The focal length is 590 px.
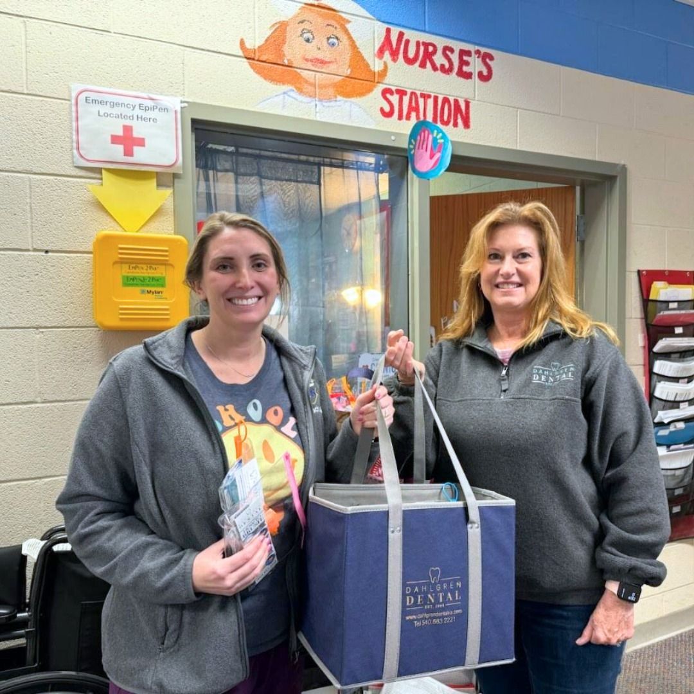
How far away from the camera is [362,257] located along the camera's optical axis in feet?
7.23

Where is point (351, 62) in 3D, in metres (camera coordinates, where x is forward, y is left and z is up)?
(2.01, -0.01, 0.96)

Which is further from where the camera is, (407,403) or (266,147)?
(266,147)

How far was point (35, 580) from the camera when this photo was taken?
1.37m

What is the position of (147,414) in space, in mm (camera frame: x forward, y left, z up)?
(1047, 351, -118)

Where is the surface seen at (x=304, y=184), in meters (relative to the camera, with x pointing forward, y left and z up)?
(2.10, 0.15, 0.58)

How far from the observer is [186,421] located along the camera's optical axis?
1.06 m

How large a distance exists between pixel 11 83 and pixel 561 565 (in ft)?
5.88

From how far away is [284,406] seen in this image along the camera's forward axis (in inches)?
46.9

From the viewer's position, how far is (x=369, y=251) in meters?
2.21

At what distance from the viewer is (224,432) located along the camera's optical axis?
3.60 ft

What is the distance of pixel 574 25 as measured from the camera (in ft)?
8.04

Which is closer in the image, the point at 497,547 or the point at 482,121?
the point at 497,547

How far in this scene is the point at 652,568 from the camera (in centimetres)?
118

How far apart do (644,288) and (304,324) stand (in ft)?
5.11

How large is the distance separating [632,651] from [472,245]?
2.17 metres

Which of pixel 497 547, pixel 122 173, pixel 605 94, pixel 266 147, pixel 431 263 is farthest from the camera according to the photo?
pixel 431 263

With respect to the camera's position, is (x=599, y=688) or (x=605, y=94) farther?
(x=605, y=94)

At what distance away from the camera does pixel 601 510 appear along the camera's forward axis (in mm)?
1287

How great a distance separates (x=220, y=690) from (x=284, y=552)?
0.25 m

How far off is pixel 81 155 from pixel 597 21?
85.1 inches

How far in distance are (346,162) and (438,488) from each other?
1376mm

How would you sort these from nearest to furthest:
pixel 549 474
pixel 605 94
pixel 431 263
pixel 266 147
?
1. pixel 549 474
2. pixel 266 147
3. pixel 605 94
4. pixel 431 263
